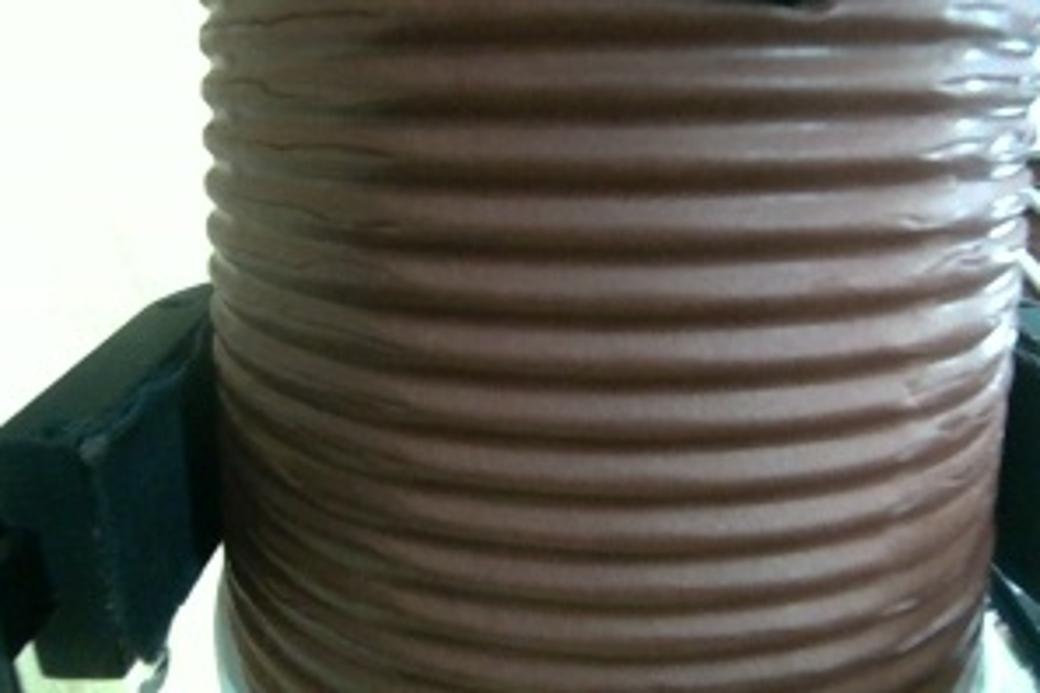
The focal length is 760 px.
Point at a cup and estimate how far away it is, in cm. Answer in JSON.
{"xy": [618, 341], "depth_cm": 4.9}
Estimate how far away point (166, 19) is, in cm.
27.0
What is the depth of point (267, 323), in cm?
5.9
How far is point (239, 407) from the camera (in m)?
0.065
